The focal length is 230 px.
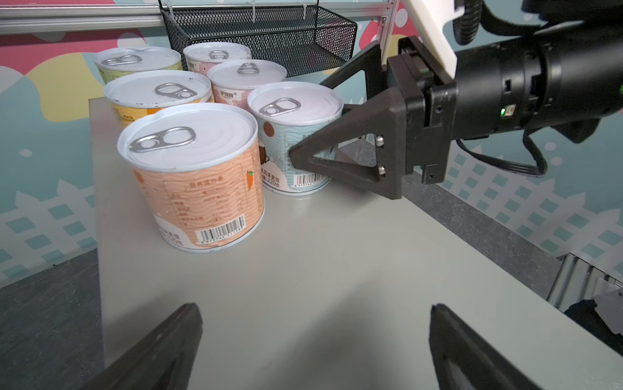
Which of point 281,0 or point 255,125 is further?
point 281,0

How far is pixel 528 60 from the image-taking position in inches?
5.27

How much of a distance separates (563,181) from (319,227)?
741 mm

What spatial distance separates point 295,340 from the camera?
0.119 meters

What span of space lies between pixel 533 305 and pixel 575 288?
65.9 cm

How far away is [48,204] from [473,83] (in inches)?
28.97

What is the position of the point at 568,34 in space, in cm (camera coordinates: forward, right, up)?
(12.5, 14.5, 8.4)

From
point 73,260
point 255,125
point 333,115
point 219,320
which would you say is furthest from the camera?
point 73,260

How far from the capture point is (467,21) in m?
0.128

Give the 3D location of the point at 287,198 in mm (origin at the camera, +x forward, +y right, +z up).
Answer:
(192, -20, -2)

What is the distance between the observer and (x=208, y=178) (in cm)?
11.9

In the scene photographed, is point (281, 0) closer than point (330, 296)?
No

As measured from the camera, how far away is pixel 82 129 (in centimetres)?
45.3

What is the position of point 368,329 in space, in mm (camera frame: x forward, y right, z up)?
(125, 30, -66)

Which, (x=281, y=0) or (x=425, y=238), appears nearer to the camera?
(x=425, y=238)

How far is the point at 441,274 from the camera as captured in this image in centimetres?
15.0

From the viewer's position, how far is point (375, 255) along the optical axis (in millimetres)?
158

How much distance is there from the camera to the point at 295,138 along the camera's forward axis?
161 millimetres

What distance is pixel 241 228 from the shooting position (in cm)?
15.3

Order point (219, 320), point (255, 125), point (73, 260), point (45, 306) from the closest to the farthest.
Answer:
point (219, 320) → point (255, 125) → point (45, 306) → point (73, 260)

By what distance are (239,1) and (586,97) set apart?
1.978 ft

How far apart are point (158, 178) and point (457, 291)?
179mm

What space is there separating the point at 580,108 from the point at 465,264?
0.110 metres
